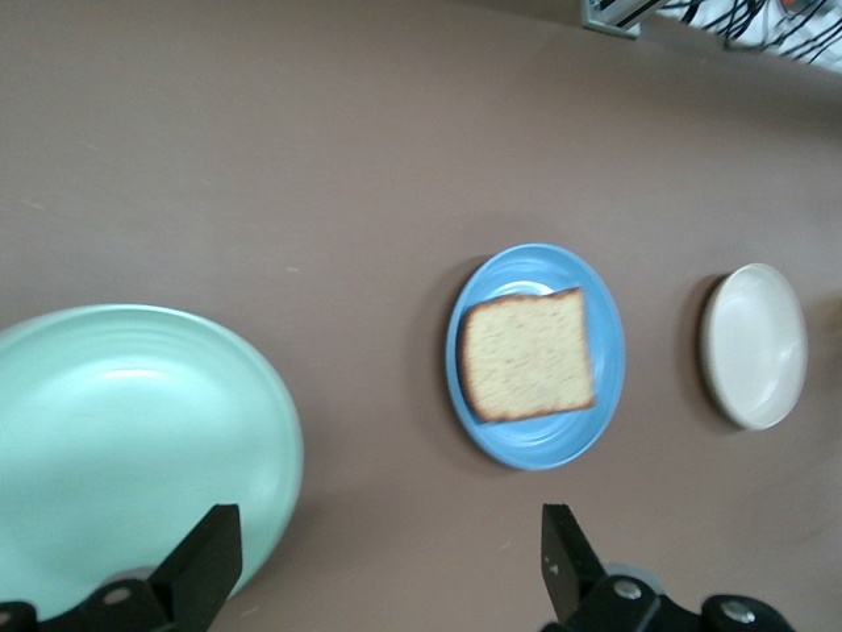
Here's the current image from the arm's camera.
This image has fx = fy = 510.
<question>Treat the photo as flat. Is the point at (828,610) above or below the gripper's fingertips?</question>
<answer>Below</answer>
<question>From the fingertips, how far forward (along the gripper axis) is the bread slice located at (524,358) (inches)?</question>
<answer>10.9 inches</answer>
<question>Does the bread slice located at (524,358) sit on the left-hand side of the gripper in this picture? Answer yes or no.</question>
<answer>No</answer>
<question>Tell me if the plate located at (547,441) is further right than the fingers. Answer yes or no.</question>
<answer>Yes</answer>
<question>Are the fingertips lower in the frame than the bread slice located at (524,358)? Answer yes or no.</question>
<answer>Yes</answer>
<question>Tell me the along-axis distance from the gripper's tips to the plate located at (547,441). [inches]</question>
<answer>11.5 inches</answer>
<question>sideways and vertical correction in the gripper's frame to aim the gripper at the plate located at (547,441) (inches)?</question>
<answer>4.8 inches right, 2.9 inches down</answer>
